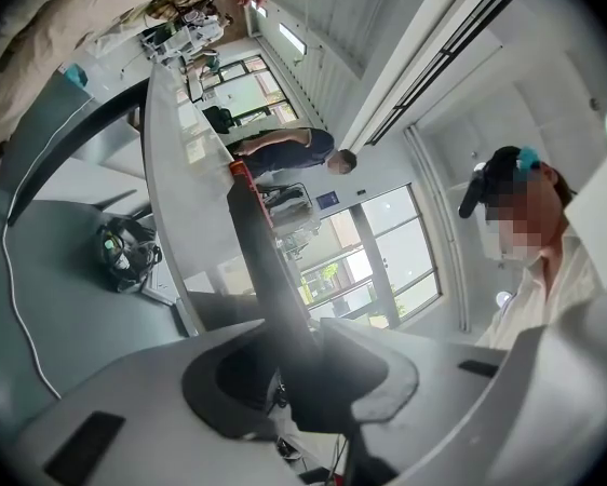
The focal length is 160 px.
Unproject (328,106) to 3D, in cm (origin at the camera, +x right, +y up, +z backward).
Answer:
(44.5, 229.0, -223.6)

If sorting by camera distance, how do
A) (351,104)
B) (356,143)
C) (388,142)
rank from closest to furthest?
1. (351,104)
2. (356,143)
3. (388,142)

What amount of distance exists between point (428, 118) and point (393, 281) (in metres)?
3.564

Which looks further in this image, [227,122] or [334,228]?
[334,228]

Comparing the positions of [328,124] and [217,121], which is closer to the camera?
[217,121]

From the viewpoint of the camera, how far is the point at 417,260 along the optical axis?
3594mm

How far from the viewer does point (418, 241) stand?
3589 millimetres

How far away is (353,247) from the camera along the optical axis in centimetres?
343.3

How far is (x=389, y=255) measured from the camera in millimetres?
3497

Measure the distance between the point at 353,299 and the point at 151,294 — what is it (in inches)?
142.97

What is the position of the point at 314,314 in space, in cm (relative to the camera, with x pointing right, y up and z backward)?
(25.2, -155.9, -336.4)

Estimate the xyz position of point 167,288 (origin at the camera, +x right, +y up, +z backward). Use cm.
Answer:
(-47.2, -16.4, -45.7)

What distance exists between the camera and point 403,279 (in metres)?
3.550

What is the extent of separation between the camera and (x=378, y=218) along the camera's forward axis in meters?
3.436

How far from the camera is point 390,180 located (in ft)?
10.767

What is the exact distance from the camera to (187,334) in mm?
511

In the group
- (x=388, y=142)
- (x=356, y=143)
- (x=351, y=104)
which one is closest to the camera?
(x=351, y=104)

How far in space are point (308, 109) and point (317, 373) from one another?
3875 mm

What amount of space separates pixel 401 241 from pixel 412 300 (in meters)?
1.531

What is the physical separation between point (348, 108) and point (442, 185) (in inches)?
100.09

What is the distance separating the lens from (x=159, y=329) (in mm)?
418

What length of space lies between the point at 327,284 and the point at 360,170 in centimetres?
253.9

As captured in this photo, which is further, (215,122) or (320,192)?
(320,192)
